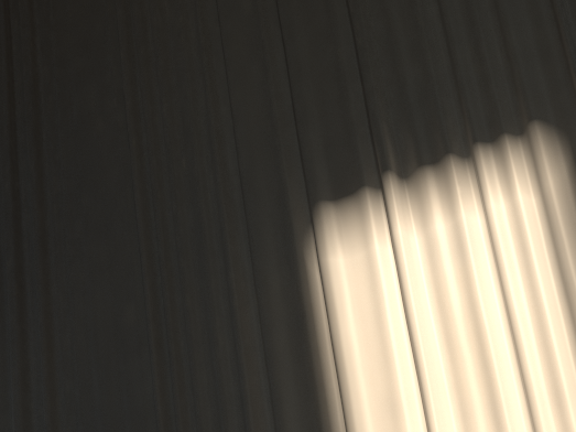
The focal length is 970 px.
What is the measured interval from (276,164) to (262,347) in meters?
1.39

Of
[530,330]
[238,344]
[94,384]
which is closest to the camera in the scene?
[530,330]

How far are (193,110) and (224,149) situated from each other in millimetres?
473

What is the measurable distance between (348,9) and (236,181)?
153cm

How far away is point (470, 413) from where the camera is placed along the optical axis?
6116mm

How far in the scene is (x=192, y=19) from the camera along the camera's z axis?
8432 millimetres

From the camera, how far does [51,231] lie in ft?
28.0

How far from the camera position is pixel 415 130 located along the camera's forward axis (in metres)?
6.96

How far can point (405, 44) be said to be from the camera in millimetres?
7244

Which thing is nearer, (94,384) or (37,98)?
(94,384)

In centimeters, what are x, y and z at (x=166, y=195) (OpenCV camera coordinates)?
(-99, -16, 798)

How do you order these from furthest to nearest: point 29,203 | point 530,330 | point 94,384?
point 29,203
point 94,384
point 530,330

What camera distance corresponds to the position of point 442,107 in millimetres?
6905

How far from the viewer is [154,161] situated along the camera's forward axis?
26.5 feet

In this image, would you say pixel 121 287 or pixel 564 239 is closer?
pixel 564 239

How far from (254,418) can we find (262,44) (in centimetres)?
295

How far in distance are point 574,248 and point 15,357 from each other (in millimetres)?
4717

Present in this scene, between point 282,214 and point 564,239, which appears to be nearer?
point 564,239

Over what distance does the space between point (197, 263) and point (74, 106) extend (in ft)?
7.09

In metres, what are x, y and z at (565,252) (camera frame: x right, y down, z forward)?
(1.72, 0.24, 6.12)

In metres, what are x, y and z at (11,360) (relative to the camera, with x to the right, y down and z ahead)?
(-2.39, 1.24, 8.20)

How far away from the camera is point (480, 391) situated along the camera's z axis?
615 cm

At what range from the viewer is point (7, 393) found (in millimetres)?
8234
